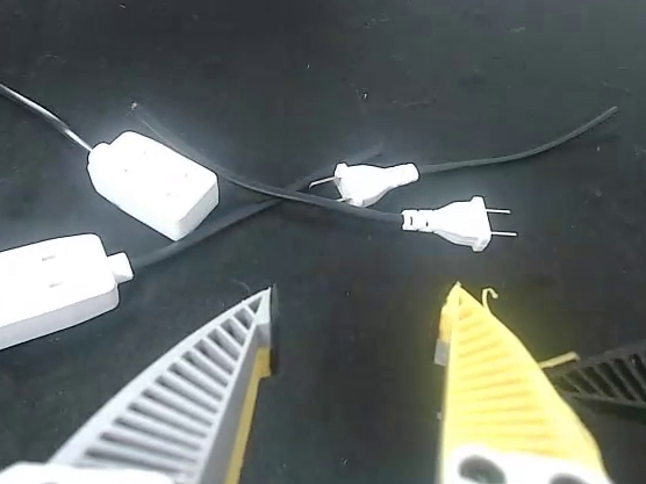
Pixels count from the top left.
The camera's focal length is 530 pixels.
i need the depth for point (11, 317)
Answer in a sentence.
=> That's 17.7 cm.
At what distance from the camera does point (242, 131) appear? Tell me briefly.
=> Close to 26.1 cm.
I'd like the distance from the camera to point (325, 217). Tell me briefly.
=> Around 23.9 cm.
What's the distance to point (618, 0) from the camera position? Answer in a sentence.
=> Its depth is about 36.6 cm.
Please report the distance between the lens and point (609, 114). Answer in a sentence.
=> The depth is 29.7 cm.
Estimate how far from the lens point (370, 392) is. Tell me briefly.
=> Roughly 20.0 cm from the viewpoint.
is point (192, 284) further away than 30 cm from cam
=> no
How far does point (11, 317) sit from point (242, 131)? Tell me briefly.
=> Looks like 13.2 cm.
